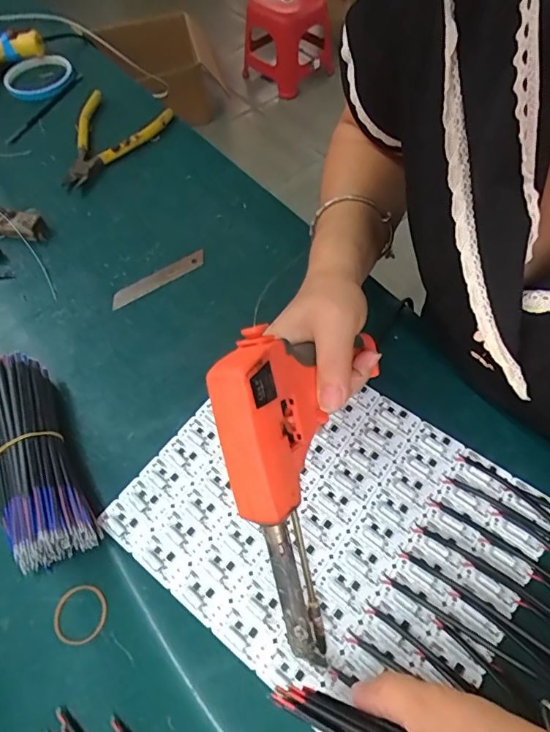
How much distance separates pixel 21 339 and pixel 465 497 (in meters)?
0.370

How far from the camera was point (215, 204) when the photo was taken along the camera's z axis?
0.462 meters

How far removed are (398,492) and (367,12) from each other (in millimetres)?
323

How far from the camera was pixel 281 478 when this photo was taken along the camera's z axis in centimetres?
22.9

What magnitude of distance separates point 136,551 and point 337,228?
25.9cm

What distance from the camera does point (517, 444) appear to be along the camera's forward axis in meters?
0.329

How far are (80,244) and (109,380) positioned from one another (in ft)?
0.531

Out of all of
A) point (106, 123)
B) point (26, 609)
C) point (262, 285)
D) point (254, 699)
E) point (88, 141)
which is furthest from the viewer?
point (106, 123)

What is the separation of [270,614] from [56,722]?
134mm

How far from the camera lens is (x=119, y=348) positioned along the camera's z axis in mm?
384

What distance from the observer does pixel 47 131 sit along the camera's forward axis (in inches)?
22.00

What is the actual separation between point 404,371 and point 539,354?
0.499ft

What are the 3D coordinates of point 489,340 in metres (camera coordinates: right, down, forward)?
(0.104, -0.013, 0.223)

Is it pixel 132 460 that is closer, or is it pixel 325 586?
pixel 325 586

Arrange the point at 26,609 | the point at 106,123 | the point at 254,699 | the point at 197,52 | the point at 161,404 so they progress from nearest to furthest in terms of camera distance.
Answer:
the point at 254,699, the point at 26,609, the point at 161,404, the point at 106,123, the point at 197,52

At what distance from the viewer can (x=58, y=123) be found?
568 mm

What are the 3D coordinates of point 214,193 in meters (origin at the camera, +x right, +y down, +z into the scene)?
(-0.062, -0.176, 0.469)

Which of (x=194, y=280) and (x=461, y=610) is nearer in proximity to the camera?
(x=461, y=610)

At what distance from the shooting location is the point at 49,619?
28.8cm

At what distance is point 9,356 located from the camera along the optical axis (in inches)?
13.04

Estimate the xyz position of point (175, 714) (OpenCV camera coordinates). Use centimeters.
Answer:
(-5.6, 19.8, 26.1)

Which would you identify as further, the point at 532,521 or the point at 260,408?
the point at 532,521

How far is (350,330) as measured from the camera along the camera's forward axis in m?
0.264
